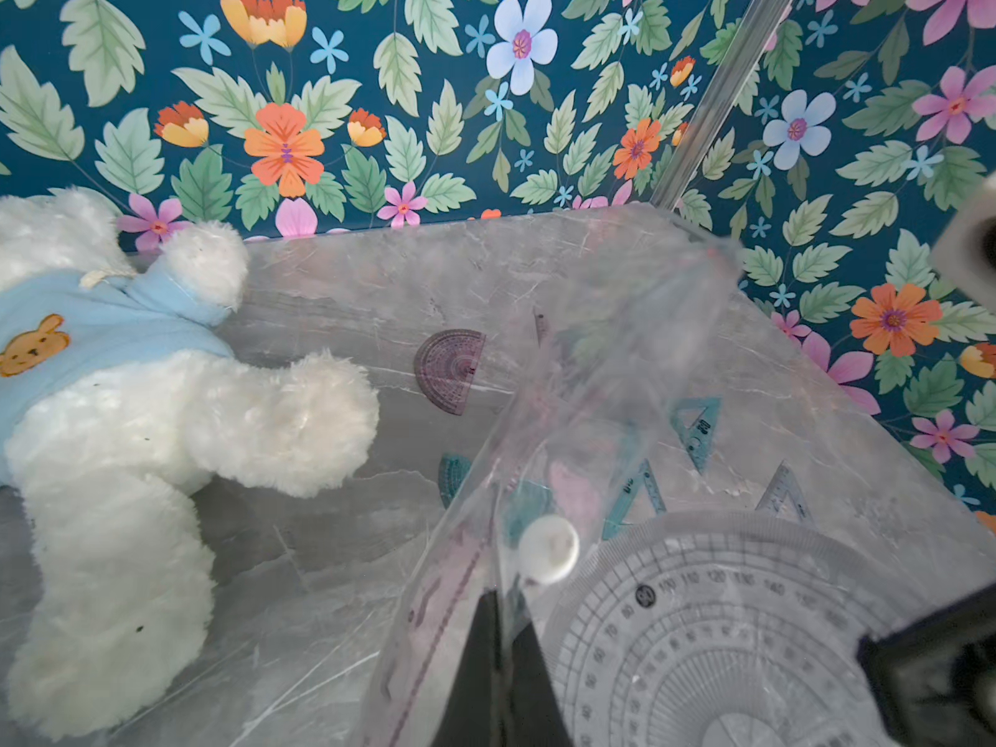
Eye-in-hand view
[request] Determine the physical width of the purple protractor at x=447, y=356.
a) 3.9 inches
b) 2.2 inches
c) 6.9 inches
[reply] b) 2.2 inches
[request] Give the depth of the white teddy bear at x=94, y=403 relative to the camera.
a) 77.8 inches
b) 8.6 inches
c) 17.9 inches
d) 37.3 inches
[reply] b) 8.6 inches
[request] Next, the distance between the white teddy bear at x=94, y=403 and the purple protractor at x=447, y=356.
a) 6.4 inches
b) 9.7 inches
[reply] b) 9.7 inches
